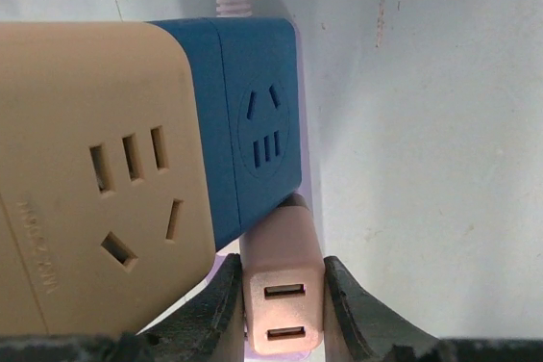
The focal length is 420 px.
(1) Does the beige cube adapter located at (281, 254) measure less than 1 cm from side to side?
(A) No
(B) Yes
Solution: A
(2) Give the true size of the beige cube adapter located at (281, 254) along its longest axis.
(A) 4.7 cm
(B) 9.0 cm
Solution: A
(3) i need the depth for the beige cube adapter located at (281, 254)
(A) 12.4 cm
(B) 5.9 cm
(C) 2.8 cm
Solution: A
